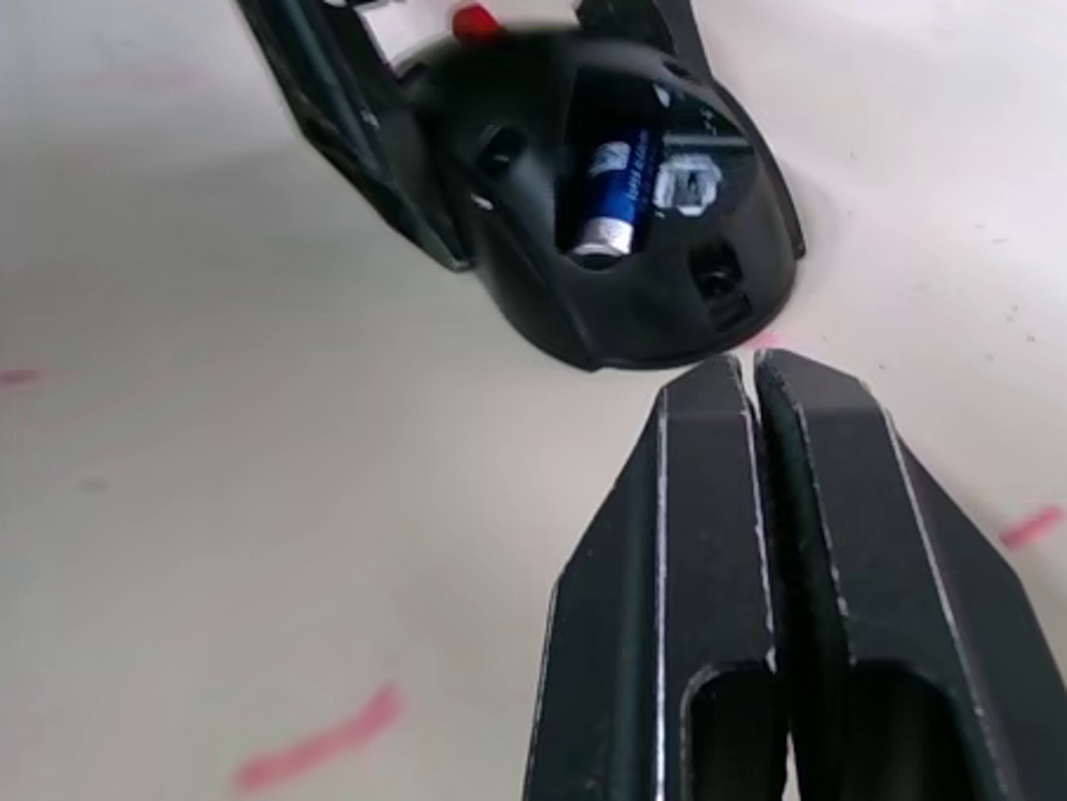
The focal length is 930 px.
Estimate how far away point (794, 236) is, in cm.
17.9
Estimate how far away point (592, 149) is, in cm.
17.1
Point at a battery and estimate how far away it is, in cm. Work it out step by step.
Pixel: (620, 173)
Edges: (586, 189), (647, 200)
Size in the image = √((647 − 586)² + (200 − 189)²) = 62 px
Physical size ≈ 1.1 cm
Depth = focal length × physical size ÷ size in the image = 930 × 1.1 ÷ 62 = 16.5 cm
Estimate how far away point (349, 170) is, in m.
0.180
